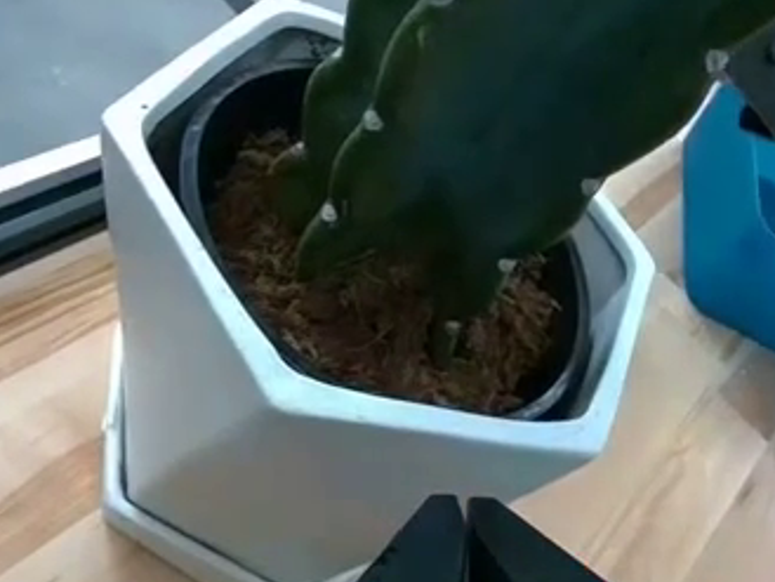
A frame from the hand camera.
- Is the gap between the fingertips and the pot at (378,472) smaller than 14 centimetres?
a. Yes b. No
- a. Yes
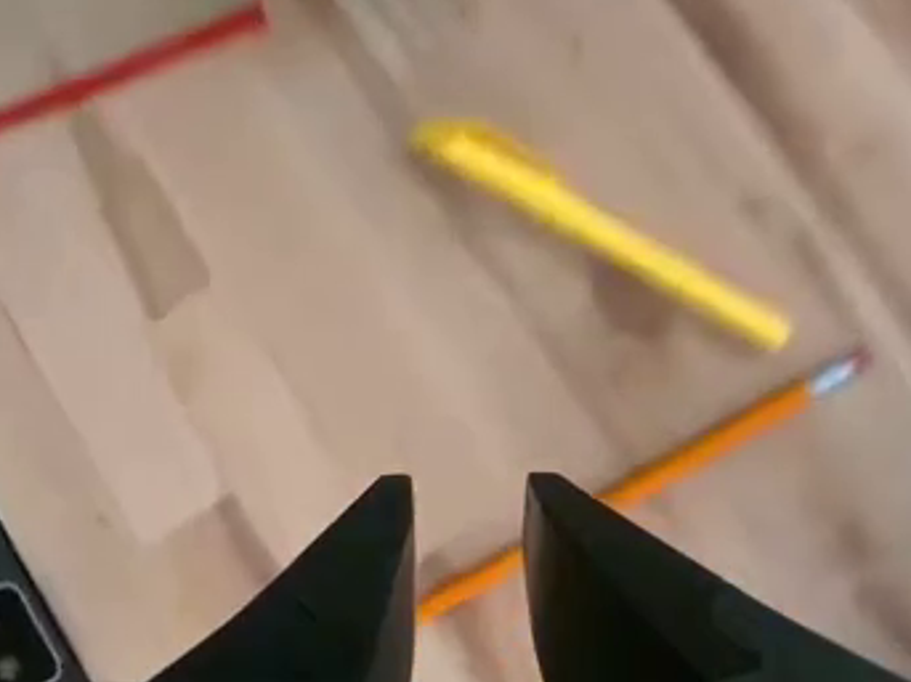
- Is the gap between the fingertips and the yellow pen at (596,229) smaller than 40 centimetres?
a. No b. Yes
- b. Yes
